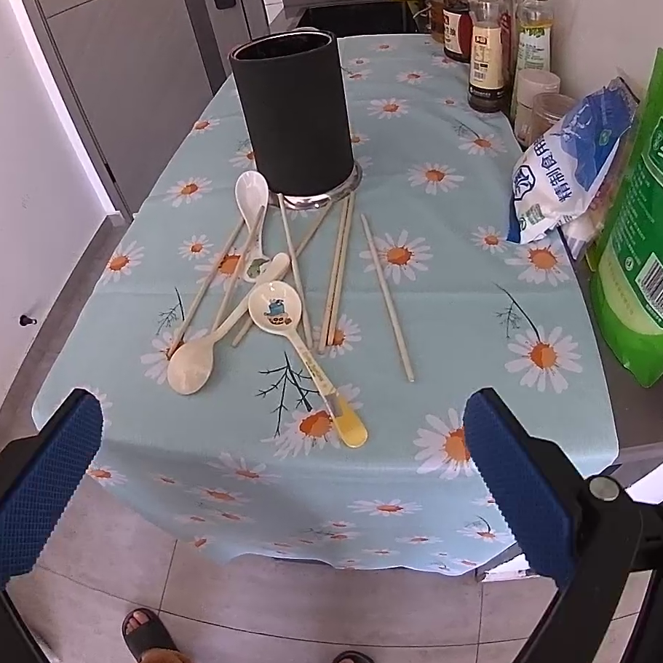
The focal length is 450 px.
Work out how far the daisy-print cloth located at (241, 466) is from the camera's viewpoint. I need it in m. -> 0.293 m
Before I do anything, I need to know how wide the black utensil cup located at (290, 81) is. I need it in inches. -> 3.9 in
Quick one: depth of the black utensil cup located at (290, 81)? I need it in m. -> 0.374 m
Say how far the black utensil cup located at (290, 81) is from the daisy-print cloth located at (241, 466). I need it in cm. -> 31.9 cm
